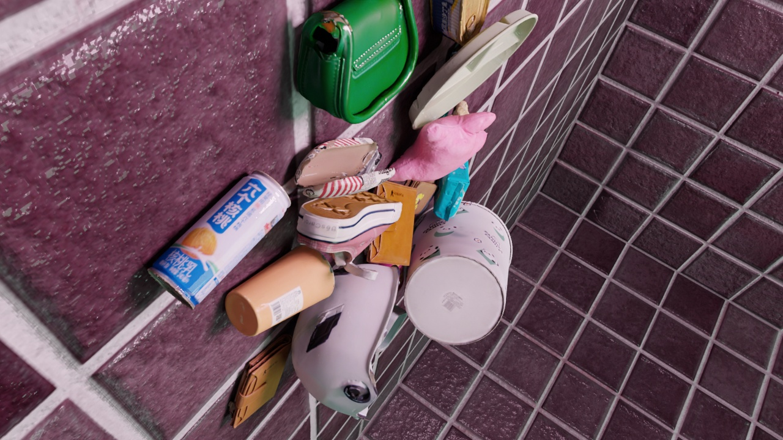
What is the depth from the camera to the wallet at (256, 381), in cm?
88.3
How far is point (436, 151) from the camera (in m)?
0.85
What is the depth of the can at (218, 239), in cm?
52.0
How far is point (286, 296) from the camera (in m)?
0.65
